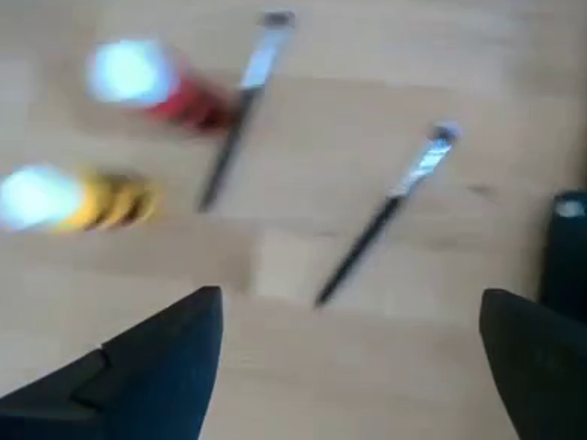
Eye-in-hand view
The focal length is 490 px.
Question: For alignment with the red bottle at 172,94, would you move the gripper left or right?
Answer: left

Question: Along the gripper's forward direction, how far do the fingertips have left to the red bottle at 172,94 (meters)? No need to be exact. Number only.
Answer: 0.15

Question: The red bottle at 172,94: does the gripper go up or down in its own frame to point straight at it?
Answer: up

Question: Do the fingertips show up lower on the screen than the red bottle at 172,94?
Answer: yes

